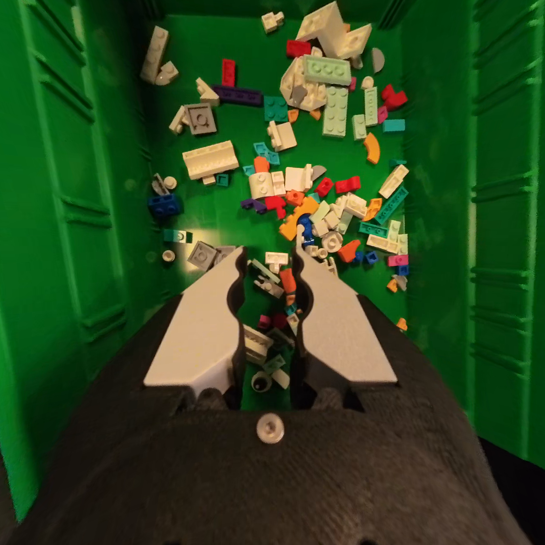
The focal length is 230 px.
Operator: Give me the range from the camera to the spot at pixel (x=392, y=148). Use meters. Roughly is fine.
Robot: 0.17m or so.
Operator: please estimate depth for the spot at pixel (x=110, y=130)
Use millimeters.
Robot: The depth is 111mm.
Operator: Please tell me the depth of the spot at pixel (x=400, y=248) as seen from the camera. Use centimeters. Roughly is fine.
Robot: I'd estimate 18cm.
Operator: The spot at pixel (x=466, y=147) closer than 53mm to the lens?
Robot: no
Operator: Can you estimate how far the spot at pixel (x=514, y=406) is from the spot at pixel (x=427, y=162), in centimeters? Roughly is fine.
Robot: It comes to 15cm.
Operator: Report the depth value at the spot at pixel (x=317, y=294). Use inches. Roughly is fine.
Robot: The spot at pixel (x=317, y=294) sits about 4in away.
